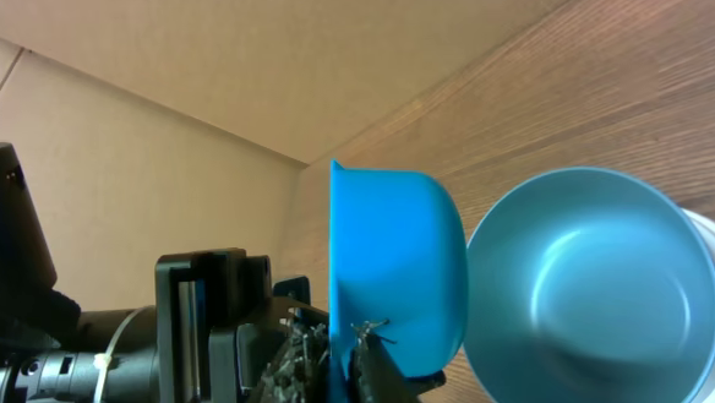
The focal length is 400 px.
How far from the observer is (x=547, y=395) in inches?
10.82

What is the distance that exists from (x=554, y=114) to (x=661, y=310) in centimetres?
22.7

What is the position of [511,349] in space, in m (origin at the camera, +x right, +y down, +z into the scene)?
(0.117, 0.113, 0.306)

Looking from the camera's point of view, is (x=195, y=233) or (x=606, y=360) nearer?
(x=606, y=360)

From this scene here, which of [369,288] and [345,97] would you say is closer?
[369,288]

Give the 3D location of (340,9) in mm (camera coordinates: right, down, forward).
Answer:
(-21, -245, 505)

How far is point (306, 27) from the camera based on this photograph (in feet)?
1.782

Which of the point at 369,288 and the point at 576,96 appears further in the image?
the point at 576,96

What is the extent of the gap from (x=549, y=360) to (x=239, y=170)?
794 mm

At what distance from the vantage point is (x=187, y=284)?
0.440 ft

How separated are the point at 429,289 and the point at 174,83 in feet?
2.470

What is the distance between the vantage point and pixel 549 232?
0.316 m

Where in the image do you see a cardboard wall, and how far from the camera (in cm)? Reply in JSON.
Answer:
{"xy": [198, 94], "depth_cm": 73.9}

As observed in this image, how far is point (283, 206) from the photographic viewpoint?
1.012 metres

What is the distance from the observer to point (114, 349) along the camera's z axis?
0.450 feet

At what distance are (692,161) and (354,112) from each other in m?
0.510

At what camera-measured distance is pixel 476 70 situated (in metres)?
0.548

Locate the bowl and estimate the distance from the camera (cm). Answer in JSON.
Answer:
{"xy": [590, 289], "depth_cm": 29.8}

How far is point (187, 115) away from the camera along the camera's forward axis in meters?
0.882
